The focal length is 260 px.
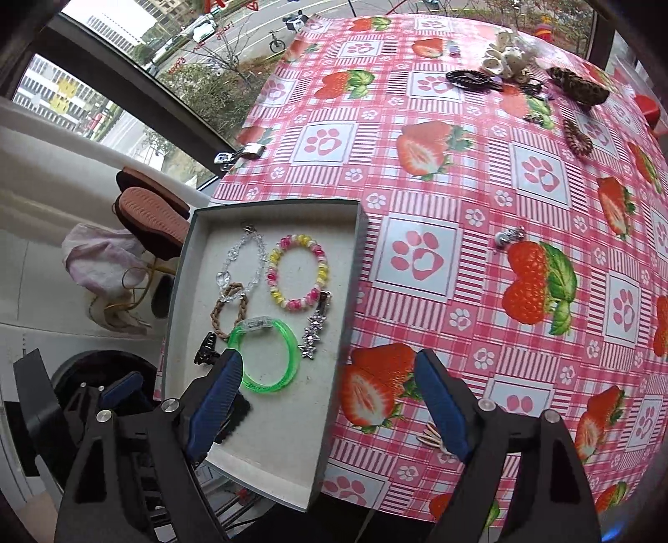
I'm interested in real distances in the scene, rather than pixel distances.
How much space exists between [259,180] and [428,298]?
24.8cm

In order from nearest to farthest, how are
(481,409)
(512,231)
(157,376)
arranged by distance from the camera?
(481,409), (512,231), (157,376)

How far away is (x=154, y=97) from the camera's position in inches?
16.12

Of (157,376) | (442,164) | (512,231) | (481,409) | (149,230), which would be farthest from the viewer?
(149,230)

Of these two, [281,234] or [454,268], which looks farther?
[281,234]

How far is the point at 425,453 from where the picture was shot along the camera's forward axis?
0.611 feet

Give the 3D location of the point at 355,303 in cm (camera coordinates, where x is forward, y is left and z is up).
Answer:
(22.5, -2.4, -1.6)

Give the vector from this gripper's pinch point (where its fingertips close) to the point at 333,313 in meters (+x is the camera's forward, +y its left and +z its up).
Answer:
(0.104, -0.005, 0.011)

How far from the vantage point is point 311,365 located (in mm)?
232

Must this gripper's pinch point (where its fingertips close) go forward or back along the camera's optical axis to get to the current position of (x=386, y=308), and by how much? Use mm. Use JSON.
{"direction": "forward", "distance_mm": 93}

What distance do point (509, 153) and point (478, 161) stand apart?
4.6cm

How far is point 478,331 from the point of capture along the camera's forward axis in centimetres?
19.1

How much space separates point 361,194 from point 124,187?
589 millimetres

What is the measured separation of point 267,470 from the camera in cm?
22.6

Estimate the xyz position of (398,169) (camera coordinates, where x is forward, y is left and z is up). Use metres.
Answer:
(0.242, -0.074, 0.121)

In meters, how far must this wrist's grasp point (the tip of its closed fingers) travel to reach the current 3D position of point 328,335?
0.102

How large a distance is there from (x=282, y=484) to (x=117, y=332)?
0.633 meters

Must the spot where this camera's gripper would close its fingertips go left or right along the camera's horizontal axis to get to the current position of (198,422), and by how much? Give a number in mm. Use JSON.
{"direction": "left", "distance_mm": 43}

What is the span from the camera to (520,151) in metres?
0.196

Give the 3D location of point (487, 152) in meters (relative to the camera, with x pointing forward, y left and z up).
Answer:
(0.210, -0.172, 0.143)

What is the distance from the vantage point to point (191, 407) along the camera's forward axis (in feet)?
0.230

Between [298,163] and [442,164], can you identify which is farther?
[298,163]

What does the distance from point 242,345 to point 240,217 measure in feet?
0.481

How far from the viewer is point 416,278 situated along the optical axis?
0.217 metres

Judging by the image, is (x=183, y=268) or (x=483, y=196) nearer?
(x=483, y=196)

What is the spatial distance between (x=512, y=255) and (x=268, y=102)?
40.0 cm

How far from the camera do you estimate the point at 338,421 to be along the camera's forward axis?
8.60 inches
